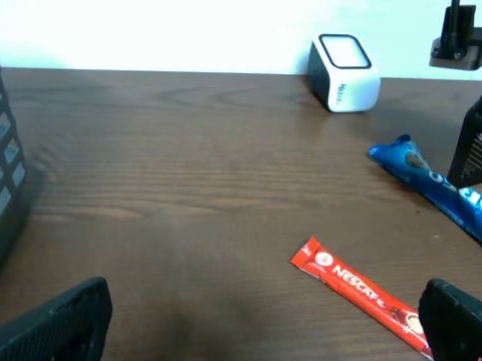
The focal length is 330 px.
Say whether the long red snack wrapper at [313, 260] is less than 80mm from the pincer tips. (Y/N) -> N
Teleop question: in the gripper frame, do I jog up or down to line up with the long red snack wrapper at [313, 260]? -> down
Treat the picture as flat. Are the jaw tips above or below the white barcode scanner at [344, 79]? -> below
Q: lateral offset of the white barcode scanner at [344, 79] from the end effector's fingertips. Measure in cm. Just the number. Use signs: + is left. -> -12.0
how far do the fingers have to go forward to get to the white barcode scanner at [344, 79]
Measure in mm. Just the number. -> 428
